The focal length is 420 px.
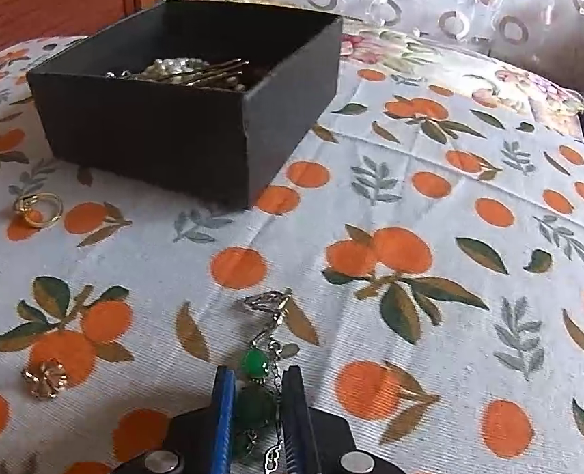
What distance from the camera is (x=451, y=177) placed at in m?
0.212

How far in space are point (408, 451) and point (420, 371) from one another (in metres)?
0.029

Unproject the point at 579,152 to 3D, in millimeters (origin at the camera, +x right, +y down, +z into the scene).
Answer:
(211, -67, 253)

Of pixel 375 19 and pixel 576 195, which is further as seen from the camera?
pixel 375 19

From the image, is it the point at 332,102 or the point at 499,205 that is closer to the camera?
the point at 499,205

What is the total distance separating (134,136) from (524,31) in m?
2.073

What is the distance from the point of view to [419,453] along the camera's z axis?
11.3 centimetres

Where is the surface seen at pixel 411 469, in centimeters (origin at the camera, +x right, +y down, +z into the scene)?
(3.8, 6.9, 10.9)

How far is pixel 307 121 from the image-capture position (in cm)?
21.9

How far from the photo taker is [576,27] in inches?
57.36

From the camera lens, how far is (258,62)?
0.841 ft

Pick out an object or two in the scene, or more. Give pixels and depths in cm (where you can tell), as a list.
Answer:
- black box [186,111]: 15.3 cm
- green-stone silver chain bracelet [257,398]

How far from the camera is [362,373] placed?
0.132 metres

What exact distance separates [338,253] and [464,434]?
8.6 cm

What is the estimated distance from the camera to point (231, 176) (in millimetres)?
169

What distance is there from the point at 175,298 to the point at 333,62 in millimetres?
163

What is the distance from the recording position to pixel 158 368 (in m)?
0.129

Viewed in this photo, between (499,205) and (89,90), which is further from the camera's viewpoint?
(499,205)
